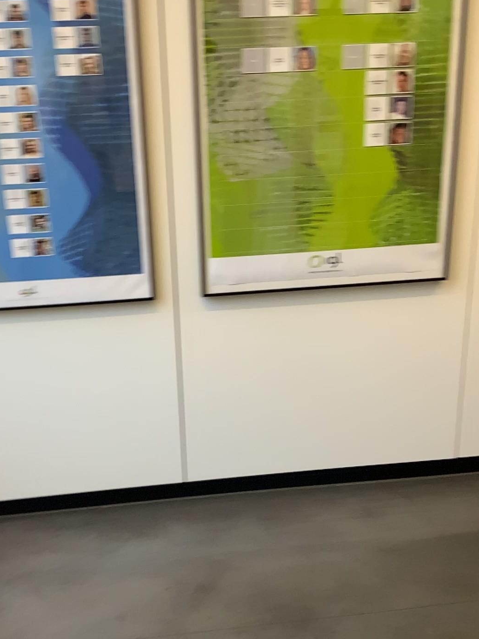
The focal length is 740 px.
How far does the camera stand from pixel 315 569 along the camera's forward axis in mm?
2489

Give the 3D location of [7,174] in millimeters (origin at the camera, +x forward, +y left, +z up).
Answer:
(2456, 777, 486)

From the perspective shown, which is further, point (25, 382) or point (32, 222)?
point (25, 382)

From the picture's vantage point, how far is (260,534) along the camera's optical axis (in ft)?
8.84

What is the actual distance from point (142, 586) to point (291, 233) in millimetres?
1323

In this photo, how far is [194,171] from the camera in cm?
258

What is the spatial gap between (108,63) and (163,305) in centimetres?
85

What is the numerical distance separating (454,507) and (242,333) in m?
1.05

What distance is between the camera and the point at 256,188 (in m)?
2.61

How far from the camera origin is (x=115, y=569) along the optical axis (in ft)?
8.21

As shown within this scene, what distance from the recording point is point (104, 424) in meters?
2.80

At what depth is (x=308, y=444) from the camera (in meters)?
2.97

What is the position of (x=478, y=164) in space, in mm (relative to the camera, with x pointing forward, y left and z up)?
(2731, -862, 560)

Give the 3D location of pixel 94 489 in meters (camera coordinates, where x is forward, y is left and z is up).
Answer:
(2.89, 0.58, -0.67)

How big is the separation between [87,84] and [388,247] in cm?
120

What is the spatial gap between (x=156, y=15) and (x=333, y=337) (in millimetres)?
1299

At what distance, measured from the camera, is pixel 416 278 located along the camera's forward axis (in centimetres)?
280

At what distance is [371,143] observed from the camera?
2619mm

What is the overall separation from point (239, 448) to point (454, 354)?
0.92 m
